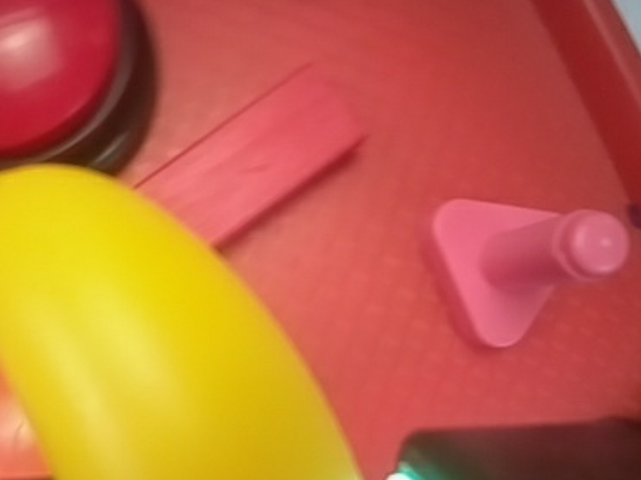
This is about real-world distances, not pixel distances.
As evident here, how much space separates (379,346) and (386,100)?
83 millimetres

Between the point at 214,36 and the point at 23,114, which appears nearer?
the point at 23,114

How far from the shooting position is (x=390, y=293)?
0.191 m

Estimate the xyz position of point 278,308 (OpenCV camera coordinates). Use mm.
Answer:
(-13, 22, 182)

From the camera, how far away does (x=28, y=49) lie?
0.481ft

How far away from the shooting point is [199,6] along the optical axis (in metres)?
0.194

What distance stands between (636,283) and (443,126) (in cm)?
8.9

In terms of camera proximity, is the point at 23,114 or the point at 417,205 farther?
the point at 417,205

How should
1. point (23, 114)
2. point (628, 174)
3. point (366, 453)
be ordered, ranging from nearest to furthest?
point (23, 114)
point (366, 453)
point (628, 174)

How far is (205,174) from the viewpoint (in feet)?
0.558

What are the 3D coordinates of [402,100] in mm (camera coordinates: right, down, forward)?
(27, -47, 202)

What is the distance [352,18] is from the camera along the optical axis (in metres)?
0.204

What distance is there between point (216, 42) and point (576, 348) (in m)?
0.161

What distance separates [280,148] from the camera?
0.176 m

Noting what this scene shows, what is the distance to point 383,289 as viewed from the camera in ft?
0.625

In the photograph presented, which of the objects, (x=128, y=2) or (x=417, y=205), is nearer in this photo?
(x=128, y=2)

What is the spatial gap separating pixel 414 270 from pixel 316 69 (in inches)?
2.81

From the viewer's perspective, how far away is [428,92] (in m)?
0.205

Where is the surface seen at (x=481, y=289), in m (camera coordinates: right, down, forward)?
(0.051, 0.016, 0.184)

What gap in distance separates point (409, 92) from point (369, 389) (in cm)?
10.1

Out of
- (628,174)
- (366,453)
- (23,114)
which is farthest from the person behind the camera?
(628,174)

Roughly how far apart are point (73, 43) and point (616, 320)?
0.196 meters

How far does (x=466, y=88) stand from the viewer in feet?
0.681
